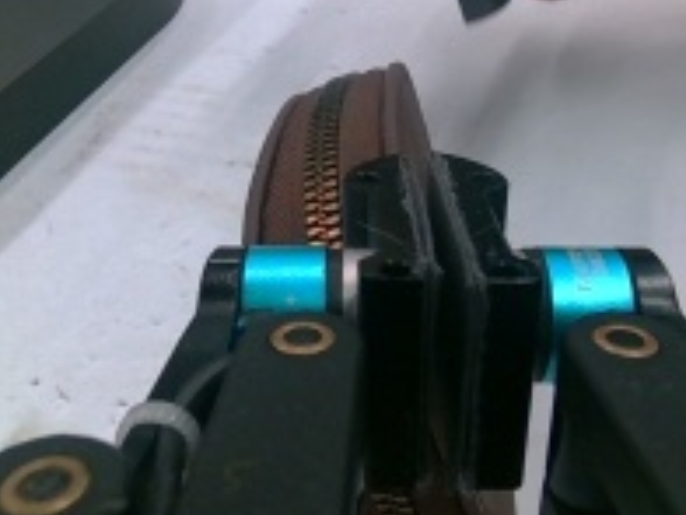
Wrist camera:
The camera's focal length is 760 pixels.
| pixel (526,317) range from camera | 8.2 centimetres. |
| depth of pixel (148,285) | 23.5 centimetres. |
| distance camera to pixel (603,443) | 6.5 centimetres. |
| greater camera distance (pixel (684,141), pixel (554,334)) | Pixel (684,141). |
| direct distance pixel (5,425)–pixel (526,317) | 16.2 centimetres. |
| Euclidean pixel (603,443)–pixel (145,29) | 31.4 centimetres. |
